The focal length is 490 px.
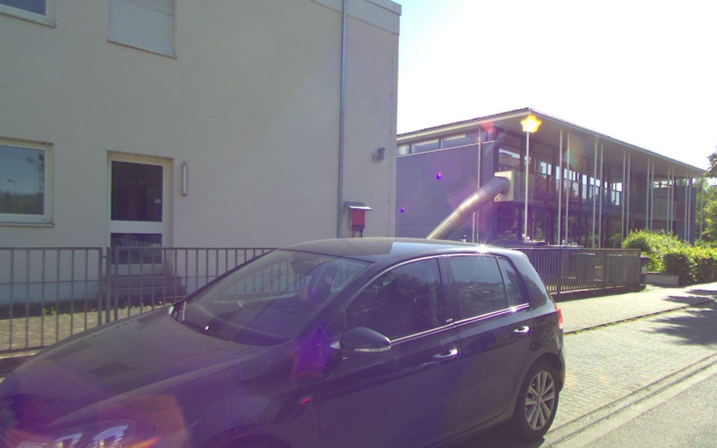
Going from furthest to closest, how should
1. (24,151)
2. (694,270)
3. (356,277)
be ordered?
(694,270) → (24,151) → (356,277)

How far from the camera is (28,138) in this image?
9.11 m

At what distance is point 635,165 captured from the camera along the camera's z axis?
3602 centimetres

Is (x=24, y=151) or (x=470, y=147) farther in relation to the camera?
(x=470, y=147)

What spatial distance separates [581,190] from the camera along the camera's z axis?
26.9m

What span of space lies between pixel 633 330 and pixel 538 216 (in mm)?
19277

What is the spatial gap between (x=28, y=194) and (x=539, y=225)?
26485mm

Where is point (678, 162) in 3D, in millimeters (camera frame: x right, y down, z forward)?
(22532, -4137, 34615)

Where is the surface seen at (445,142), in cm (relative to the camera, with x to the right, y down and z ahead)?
(484, -434, 2756)

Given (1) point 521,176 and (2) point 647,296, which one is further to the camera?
(1) point 521,176

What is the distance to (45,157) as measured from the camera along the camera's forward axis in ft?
30.6

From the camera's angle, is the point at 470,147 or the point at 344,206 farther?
the point at 470,147

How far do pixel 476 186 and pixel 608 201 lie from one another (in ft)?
33.4

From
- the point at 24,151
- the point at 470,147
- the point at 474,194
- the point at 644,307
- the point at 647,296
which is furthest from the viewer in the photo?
the point at 470,147

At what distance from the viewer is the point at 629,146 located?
28789 millimetres

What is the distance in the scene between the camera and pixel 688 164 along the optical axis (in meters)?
35.0

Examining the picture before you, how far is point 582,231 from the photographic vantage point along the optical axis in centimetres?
3069

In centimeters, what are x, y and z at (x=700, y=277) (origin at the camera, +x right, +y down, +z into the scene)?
(1312, 196, 1872)

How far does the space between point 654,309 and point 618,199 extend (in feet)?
71.9

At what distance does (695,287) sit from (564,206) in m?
13.4

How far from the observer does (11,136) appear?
352 inches

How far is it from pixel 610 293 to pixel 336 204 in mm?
7760

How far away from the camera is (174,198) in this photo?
423 inches
